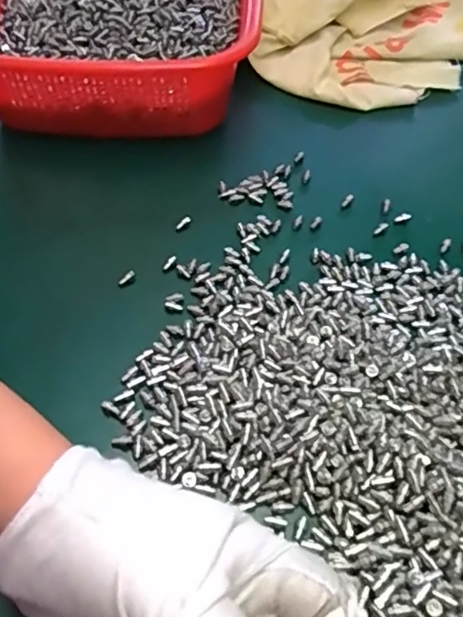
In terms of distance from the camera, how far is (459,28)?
466 millimetres

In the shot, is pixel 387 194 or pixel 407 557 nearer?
pixel 407 557

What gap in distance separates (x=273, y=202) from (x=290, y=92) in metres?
0.11

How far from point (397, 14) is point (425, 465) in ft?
1.27

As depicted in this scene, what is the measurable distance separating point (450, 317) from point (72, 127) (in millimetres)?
272

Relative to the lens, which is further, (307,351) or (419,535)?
(307,351)

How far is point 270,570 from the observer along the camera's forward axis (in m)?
0.20

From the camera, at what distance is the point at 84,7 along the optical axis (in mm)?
387

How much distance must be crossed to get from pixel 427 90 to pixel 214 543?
37.1cm

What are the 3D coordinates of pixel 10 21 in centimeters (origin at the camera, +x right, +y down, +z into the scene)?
(-16.1, -21.0, 40.4)

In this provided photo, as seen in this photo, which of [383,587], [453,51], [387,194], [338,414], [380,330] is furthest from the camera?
[453,51]

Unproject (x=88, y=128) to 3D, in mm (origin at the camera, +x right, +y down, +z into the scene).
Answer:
(-99, -125, 389)

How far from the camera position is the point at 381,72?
1.464 feet

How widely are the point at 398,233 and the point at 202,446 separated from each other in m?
0.18

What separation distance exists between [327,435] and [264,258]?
11.6cm

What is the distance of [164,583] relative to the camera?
180 mm

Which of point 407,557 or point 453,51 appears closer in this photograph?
point 407,557

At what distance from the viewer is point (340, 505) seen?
0.26 metres

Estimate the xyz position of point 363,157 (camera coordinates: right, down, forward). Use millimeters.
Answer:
(91, -105, 393)

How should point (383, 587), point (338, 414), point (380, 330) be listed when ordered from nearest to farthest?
point (383, 587) → point (338, 414) → point (380, 330)

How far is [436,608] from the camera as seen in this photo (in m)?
0.24

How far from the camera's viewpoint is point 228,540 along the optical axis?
0.20 m

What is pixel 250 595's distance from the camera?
0.655 ft
